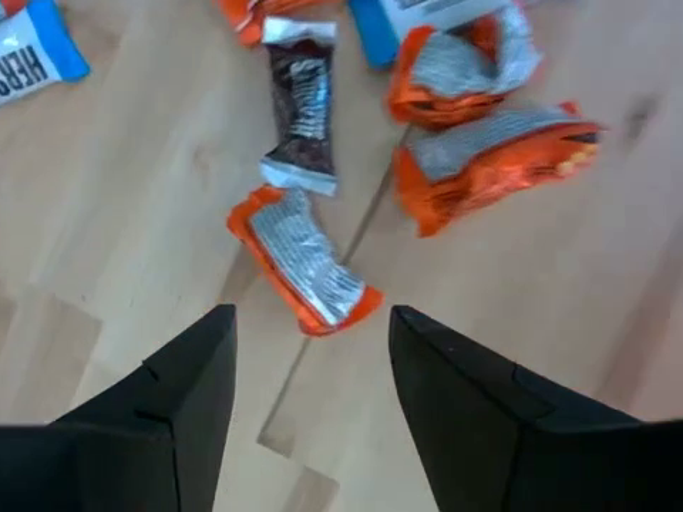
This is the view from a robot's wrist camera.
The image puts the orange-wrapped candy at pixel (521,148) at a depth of 169 mm.
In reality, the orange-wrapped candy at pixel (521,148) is 31 mm wide.
